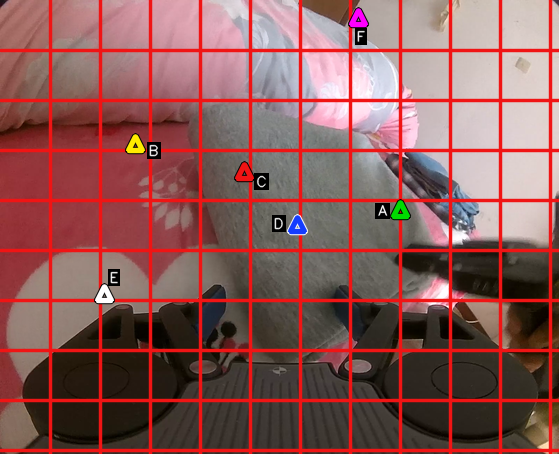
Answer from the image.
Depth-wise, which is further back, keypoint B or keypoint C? keypoint B
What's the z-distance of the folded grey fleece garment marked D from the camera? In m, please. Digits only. 0.184
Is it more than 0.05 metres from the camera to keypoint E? yes
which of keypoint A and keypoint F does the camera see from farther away keypoint F
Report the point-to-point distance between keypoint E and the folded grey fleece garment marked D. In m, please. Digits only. 0.138
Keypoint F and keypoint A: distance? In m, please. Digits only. 2.100
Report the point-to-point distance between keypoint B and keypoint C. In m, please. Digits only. 0.157
